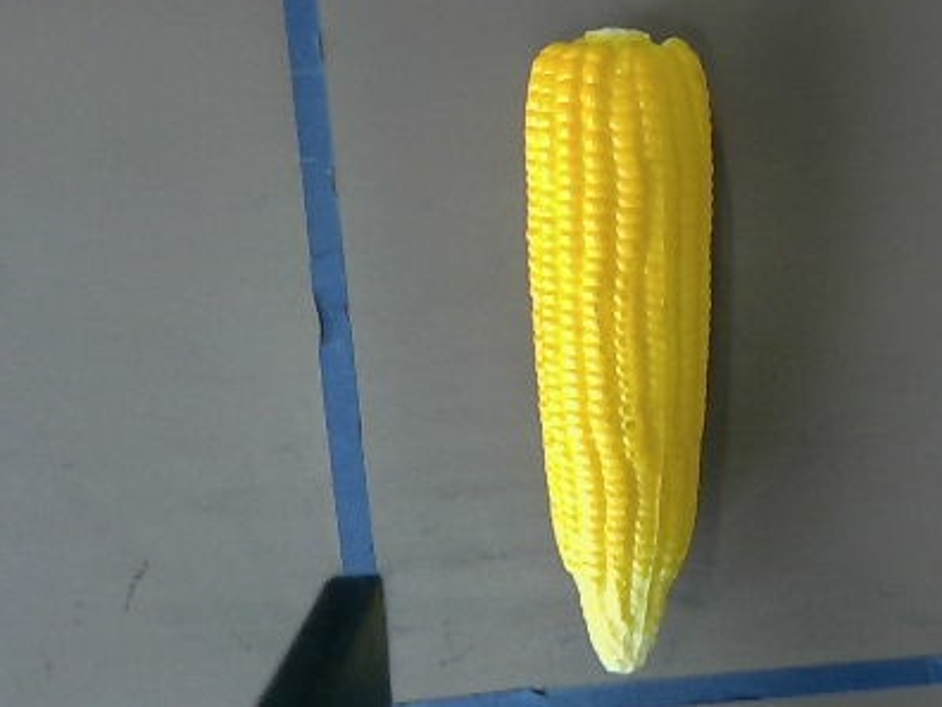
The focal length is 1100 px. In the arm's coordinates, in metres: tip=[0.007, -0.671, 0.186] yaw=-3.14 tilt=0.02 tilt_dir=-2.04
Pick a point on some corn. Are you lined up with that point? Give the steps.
Corn: at (617, 113)
Where the gripper would land: (669, 372)
Offset right in the picture ≈ -0.013 m
Offset up in the picture ≈ 0.069 m
Picture right, in the arm's axes = (cos(yaw), sin(yaw)) = (cos(-3.14), sin(-3.14)) = (-1.000, -0.002)
Picture up, in the arm's axes = (-sin(yaw), cos(yaw)) = (0.002, -1.000)
Move = offset right · picture right + offset up · picture up = -0.013 · (-1.000, -0.002) + 0.069 · (0.002, -1.000) = (0.013, -0.069) m
Target = tip + move = (0.007, -0.671) + (0.013, -0.069) = (0.020, -0.740) m
Distance to move = √(0.013² + (-0.069)²) = 0.070 m
Lined up (within 0.02 m)? 0.070 ≥ 0.02, so no
